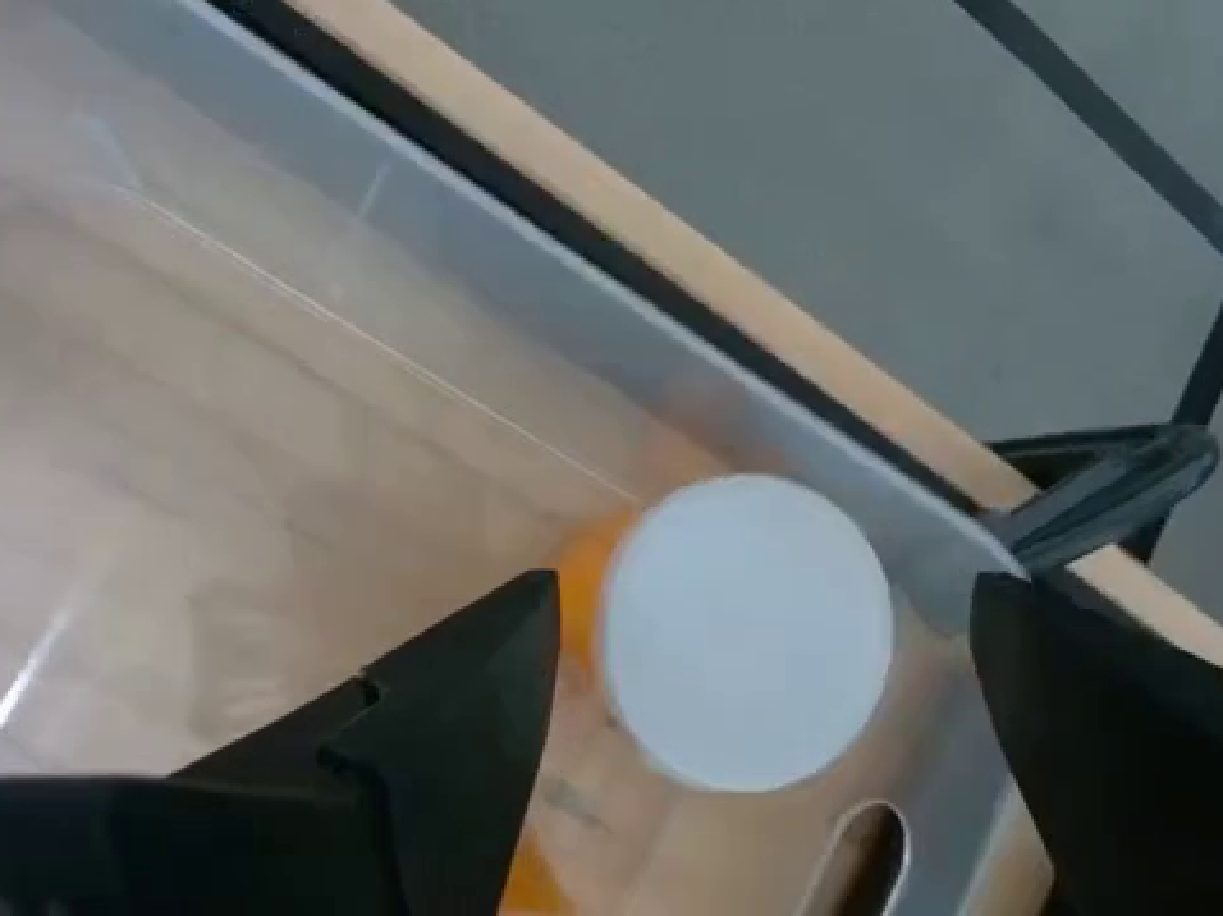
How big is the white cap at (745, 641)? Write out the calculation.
Physical size ~ 4.4 cm
Endpoints: (745, 477), (745, 791)
Size in the image = 791 - 477 = 314 px
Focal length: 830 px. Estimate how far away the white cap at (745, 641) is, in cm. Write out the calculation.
Depth = focal length * physical size / size in the image = 830 * 4.4 / 314 = 11.6 cm
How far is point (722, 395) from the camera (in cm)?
19.3
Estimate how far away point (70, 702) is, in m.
0.150
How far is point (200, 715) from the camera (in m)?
0.156
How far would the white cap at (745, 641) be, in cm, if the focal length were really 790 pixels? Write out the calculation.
Depth = focal length * physical size / size in the image = 790 * 4.4 / 314 = 11.1 cm
